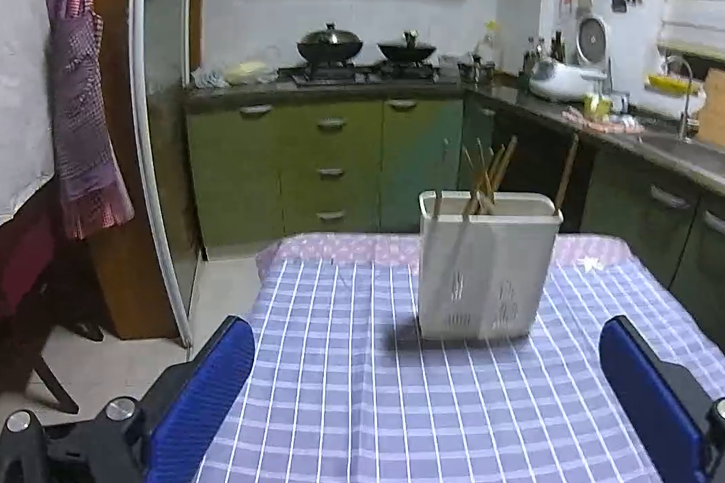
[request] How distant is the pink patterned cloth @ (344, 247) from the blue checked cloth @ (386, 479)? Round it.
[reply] 16 inches
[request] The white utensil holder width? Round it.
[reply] 5 inches
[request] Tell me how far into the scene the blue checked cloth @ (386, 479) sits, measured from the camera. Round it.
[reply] 12 inches
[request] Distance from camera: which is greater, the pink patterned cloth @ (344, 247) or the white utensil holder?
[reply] The pink patterned cloth
